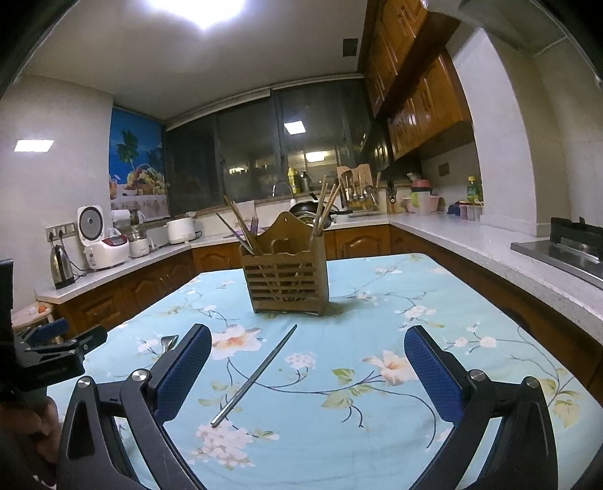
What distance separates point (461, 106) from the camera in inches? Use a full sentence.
From where the picture was taken, point (461, 106) is about 24.8 in away.
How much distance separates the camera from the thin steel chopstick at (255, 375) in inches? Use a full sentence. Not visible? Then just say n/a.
The camera is separated from the thin steel chopstick at (255, 375) by 9.7 in.
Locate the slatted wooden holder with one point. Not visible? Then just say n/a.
(285, 273)
